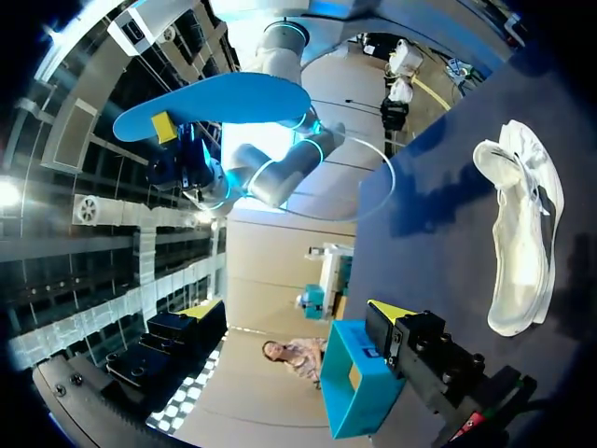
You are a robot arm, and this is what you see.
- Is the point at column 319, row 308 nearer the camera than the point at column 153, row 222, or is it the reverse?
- the point at column 319, row 308
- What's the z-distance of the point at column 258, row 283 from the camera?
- 8.1 ft
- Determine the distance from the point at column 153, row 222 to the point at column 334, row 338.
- 14.6 ft
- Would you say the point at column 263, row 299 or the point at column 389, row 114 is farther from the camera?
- the point at column 263, row 299
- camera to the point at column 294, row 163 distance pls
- 1.5 ft
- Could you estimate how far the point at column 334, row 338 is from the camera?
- 2.2 ft
